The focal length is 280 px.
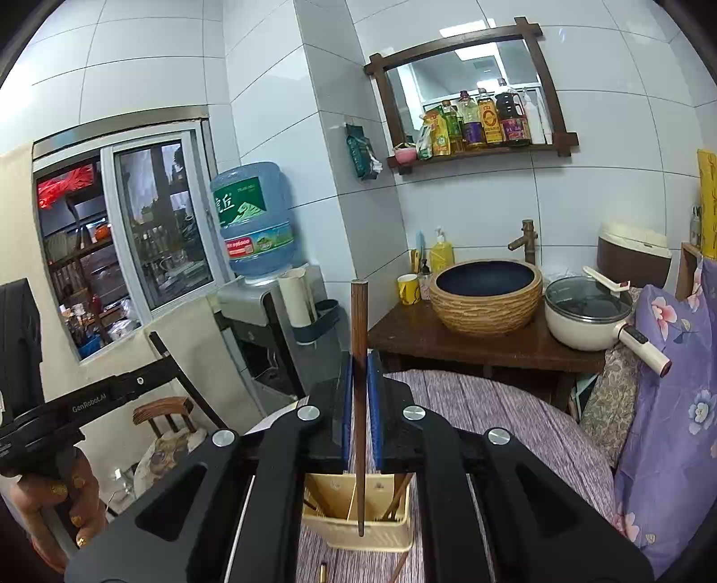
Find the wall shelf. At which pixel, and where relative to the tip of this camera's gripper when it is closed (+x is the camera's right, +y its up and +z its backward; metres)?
(484,153), offset (0.432, 0.507, -0.670)

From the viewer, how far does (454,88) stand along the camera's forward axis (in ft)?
2.657

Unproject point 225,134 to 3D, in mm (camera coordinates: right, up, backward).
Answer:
(-587, 680, -969)

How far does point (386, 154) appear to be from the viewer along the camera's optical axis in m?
1.064

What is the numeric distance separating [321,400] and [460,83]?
1157 millimetres

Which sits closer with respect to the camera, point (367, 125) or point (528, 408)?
point (528, 408)

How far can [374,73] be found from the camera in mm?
917

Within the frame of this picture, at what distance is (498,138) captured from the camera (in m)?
0.751

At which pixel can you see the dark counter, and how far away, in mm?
(403,337), 881 mm

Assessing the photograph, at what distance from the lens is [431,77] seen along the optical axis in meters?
0.836

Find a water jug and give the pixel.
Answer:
(253, 220)

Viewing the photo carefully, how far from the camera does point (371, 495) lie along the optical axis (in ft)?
0.962

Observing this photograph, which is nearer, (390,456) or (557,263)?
(390,456)

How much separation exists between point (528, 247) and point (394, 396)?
97.4 centimetres

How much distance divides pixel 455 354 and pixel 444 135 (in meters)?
0.751

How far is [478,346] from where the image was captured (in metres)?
0.720

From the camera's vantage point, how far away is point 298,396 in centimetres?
94.8

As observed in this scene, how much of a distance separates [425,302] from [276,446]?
1073 millimetres

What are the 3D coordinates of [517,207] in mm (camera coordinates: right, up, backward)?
(593, 307, -882)

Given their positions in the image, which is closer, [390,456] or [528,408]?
[390,456]

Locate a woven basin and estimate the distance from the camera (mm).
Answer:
(486, 298), 678 mm
